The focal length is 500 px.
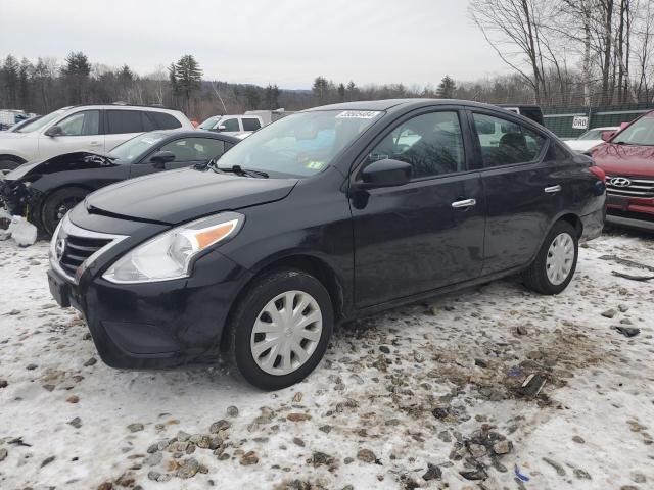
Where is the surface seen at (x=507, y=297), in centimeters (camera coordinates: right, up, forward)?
(165, -48, 458)

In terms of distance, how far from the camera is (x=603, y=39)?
71.2 feet

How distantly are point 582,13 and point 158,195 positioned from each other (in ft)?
78.8

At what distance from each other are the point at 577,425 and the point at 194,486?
1.98 m

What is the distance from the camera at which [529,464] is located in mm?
2367

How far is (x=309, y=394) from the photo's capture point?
9.64 ft

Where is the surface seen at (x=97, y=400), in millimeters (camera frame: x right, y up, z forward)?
(-1307, -888, 2854)

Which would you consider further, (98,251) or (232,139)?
(232,139)

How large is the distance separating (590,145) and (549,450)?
39.3 feet

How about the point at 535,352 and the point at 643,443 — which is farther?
the point at 535,352

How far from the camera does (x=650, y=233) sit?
7.15 meters

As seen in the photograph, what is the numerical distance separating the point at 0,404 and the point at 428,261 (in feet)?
9.06

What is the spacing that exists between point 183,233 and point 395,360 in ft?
5.43

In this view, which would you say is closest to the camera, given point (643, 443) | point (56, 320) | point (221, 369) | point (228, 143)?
point (643, 443)

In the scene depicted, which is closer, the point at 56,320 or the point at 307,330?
the point at 307,330

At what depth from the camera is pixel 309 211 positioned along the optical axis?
9.65ft

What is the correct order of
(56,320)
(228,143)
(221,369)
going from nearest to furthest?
(221,369)
(56,320)
(228,143)

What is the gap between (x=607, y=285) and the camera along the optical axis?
4.92m

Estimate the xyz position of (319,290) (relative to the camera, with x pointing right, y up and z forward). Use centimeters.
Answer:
(-5, -27, 297)

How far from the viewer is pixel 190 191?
3.05m

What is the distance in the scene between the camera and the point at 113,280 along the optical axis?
2.54 metres

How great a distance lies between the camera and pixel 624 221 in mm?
6664

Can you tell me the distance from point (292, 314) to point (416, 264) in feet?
3.40
